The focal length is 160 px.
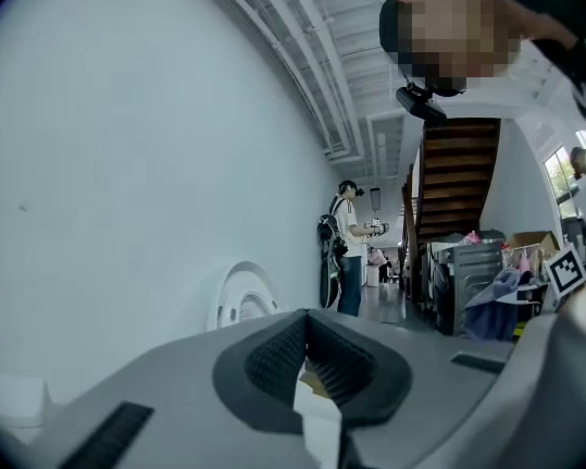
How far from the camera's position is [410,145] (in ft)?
6.02

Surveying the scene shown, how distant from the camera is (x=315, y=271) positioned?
5.002 ft

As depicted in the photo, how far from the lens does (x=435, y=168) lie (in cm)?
180.2

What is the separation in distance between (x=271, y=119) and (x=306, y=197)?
70.3cm

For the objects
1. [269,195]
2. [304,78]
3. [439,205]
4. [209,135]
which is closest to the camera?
[209,135]

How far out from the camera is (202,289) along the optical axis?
1.802 feet

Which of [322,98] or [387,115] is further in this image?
[322,98]

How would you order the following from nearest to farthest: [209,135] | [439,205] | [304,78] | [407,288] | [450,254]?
[209,135]
[450,254]
[304,78]
[439,205]
[407,288]

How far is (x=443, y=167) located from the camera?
173.4 cm

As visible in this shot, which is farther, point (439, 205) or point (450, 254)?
point (439, 205)

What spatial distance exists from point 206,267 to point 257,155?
65.6 cm

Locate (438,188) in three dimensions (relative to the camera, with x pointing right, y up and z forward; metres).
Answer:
(2.360, 0.733, 2.044)

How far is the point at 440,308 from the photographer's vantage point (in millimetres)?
1171

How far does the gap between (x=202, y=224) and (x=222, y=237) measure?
10.3cm

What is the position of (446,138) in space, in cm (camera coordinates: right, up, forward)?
(210.3, 131.8, 151.6)

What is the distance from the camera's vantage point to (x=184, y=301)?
479 mm

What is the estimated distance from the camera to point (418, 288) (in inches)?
99.26

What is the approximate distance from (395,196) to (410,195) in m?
0.70

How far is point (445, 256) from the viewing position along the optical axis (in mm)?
1170

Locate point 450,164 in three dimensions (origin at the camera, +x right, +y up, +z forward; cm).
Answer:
(224.9, 99.0, 164.7)

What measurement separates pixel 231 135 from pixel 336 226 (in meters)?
1.11

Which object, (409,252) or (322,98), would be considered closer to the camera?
(322,98)

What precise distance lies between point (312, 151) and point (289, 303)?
1526mm
